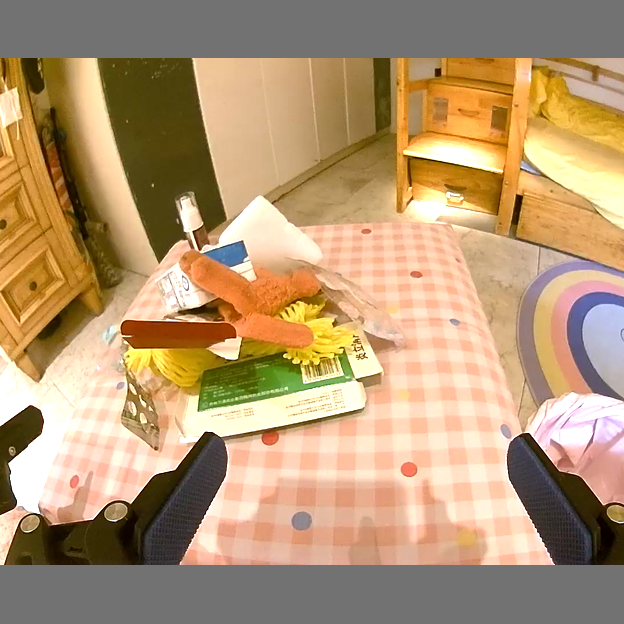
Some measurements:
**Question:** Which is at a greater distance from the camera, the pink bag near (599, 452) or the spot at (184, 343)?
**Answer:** The pink bag near (599, 452)

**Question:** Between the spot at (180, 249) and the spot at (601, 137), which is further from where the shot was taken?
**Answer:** The spot at (601, 137)

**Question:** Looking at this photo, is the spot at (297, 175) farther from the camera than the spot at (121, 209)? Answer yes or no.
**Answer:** Yes

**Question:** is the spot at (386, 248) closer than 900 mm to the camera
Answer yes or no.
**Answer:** Yes

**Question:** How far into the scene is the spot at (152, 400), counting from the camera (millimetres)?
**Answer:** 328 mm

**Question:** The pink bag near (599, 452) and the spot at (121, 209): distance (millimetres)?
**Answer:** 1514 mm

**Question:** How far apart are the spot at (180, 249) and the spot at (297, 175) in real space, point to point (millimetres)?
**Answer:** 1377 mm

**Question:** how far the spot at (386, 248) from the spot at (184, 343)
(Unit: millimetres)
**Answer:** 335 mm

